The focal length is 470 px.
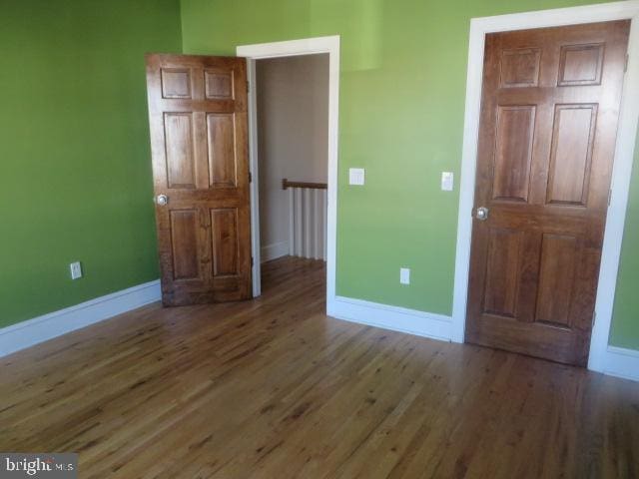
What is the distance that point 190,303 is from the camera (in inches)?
159

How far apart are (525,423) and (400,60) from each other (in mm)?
2368

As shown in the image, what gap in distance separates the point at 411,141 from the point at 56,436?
107 inches

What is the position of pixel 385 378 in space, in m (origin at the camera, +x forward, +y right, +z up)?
(2.85, 0.40, -0.85)

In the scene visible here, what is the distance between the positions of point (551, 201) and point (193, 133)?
267cm

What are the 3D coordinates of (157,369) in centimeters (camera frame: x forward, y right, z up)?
(292, -101, -81)

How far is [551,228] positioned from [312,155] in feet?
11.4

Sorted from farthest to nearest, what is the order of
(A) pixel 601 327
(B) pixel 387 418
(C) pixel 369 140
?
1. (C) pixel 369 140
2. (A) pixel 601 327
3. (B) pixel 387 418

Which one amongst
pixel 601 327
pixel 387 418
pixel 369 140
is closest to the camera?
pixel 387 418

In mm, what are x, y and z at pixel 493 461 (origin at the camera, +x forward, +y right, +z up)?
(2100, 780, -995)

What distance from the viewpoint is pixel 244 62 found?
3.81m

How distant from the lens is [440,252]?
3293mm

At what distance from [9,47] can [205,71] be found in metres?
1.30

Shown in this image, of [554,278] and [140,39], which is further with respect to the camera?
[140,39]

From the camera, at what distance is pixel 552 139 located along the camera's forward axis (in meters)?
2.85

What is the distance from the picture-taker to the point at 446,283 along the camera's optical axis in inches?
131

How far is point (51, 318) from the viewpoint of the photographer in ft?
11.0

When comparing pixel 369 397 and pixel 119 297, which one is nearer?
pixel 369 397

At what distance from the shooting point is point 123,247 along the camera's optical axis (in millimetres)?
3855

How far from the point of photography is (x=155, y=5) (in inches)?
152

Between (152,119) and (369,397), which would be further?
(152,119)

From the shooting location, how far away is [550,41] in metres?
2.76

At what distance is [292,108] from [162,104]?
221 cm
